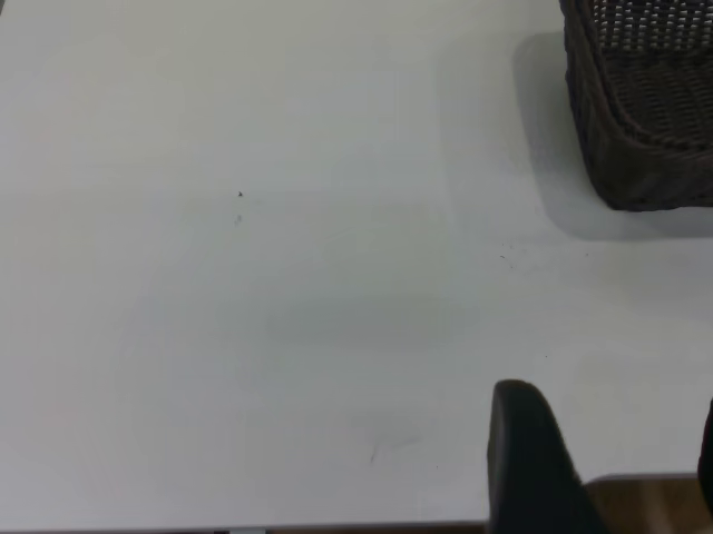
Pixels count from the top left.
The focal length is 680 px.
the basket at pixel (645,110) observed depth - 52.7 cm
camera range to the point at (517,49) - 57.2 cm
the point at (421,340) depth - 45.0 cm
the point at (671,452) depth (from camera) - 42.0 cm
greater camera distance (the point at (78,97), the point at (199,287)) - the point at (78,97)
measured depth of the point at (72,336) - 45.0 cm
